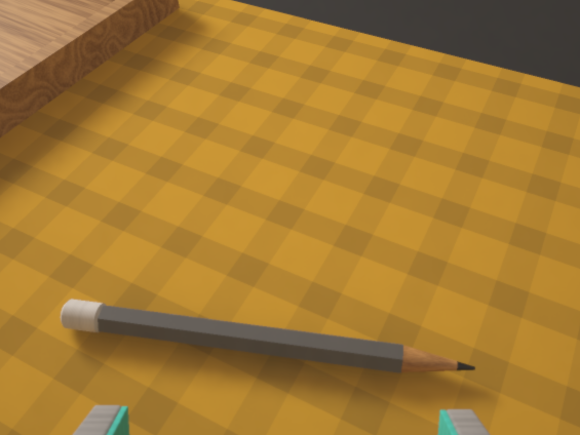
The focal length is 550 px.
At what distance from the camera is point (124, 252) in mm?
193

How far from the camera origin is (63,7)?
295 millimetres

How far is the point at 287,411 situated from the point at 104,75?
0.182m

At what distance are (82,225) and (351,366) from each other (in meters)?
0.110

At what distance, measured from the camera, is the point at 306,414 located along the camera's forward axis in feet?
0.506

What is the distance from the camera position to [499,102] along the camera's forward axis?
238 mm

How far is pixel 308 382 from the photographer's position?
0.160 metres

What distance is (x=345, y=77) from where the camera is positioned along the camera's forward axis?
0.253m

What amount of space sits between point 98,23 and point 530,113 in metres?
0.196

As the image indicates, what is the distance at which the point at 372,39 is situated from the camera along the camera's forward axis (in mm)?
272

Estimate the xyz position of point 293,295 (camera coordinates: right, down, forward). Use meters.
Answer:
(0.001, 0.026, 0.179)

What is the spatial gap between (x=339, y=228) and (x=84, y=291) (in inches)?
3.50

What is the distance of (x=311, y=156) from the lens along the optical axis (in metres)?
0.221

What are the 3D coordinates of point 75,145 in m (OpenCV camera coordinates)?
(-0.089, -0.030, 0.230)

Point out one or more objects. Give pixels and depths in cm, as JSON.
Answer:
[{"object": "pencil", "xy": [254, 339], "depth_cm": 16.1}]
